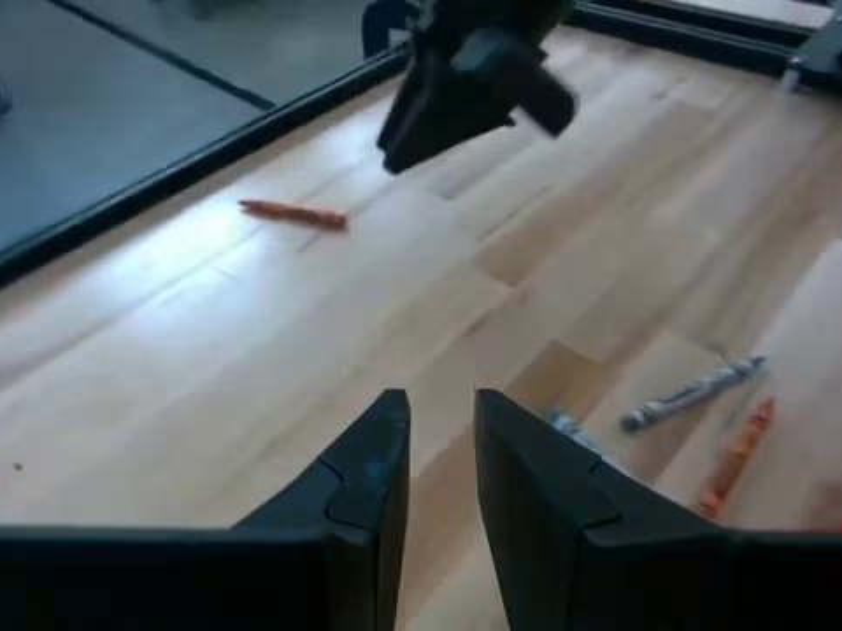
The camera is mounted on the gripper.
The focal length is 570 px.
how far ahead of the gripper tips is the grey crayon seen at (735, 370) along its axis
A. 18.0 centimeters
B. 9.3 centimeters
A.

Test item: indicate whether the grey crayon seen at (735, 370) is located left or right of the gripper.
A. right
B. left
A.

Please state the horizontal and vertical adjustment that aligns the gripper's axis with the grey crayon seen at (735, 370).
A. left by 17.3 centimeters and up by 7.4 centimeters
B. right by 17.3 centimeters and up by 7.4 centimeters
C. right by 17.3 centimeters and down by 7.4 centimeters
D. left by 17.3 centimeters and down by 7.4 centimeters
C.

